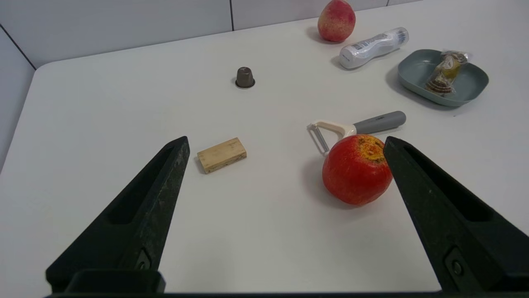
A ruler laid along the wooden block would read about 6.0 cm.
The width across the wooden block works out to 3.2 cm.
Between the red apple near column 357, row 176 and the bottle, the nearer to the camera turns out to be the red apple.
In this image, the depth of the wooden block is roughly 35.4 cm.
